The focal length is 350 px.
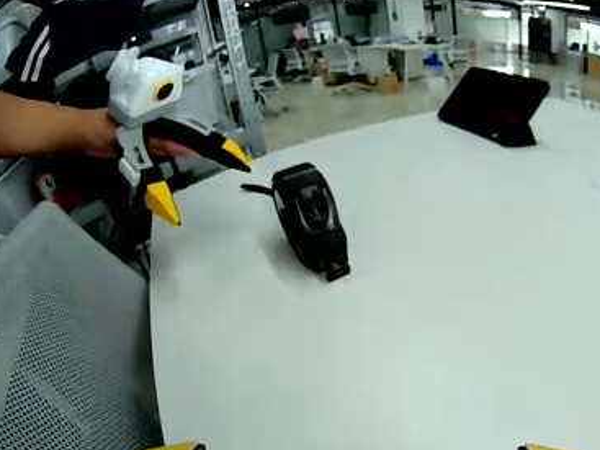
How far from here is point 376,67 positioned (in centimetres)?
434.9

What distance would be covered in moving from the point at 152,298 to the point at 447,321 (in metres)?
0.289

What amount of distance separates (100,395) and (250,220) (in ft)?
0.874

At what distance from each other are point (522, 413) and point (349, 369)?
120mm

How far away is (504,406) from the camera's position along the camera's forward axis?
16.1 centimetres

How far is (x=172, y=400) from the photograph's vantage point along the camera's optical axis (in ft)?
0.743

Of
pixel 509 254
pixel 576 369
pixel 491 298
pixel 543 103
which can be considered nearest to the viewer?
pixel 576 369

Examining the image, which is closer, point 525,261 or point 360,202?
point 525,261

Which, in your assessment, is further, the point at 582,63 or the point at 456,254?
the point at 582,63

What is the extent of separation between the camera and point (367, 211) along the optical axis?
0.381 m

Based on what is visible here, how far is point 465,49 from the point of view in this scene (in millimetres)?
4578

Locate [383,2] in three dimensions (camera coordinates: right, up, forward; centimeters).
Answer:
(122.6, 396.2, 505.2)

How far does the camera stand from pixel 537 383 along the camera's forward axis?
0.543 feet

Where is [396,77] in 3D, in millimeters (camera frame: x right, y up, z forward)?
(1189, 1998, 4201)

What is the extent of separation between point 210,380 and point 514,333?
22.8 cm

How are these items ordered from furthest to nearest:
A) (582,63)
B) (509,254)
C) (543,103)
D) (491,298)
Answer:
(582,63) → (543,103) → (509,254) → (491,298)

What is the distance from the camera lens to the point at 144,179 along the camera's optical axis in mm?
348

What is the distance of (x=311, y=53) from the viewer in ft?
16.769

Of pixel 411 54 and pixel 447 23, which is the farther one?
pixel 447 23

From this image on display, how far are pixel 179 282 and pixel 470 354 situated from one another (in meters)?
0.291

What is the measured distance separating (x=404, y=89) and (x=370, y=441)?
14.503 feet

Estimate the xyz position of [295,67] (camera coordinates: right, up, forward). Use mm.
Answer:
(-166, 2550, 5231)

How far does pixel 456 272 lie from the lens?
270mm
